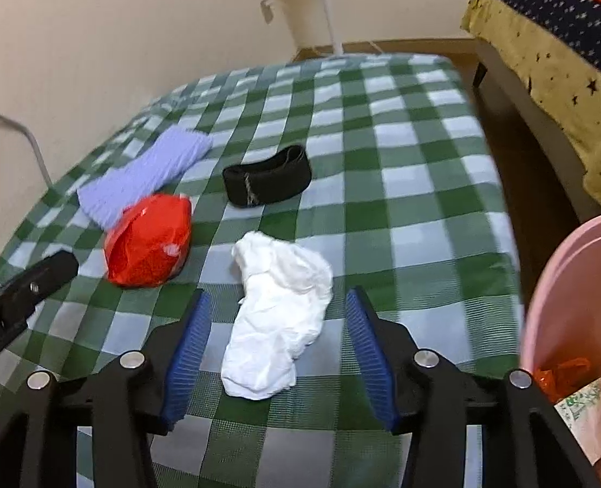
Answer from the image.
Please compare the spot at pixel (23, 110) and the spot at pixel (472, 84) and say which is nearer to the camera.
spot at pixel (23, 110)

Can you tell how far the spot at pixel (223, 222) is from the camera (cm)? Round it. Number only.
24

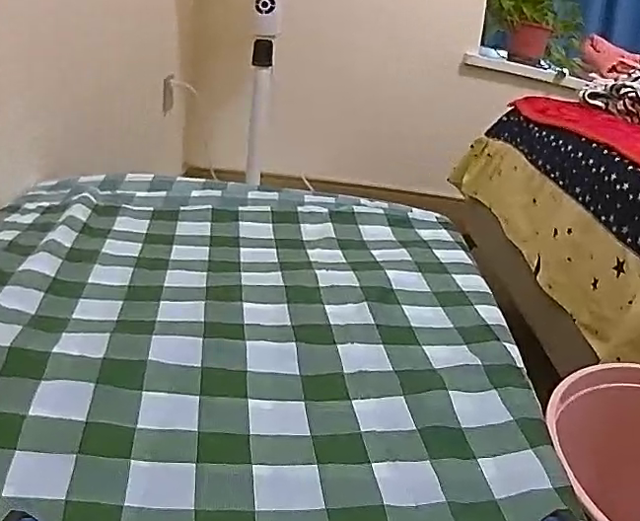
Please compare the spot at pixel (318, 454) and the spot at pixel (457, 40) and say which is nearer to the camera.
spot at pixel (318, 454)

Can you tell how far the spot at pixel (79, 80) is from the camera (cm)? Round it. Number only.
78

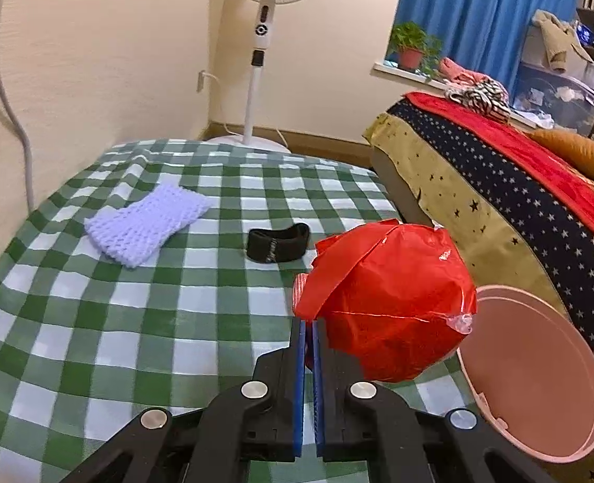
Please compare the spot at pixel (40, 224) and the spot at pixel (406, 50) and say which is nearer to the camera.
spot at pixel (40, 224)

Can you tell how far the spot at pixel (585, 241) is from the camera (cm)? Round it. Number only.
32

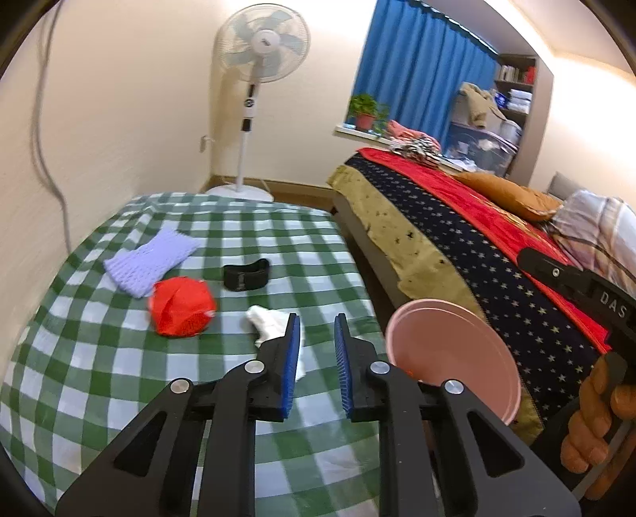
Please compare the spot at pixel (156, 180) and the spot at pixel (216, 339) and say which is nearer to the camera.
spot at pixel (216, 339)

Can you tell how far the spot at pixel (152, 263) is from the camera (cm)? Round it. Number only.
28

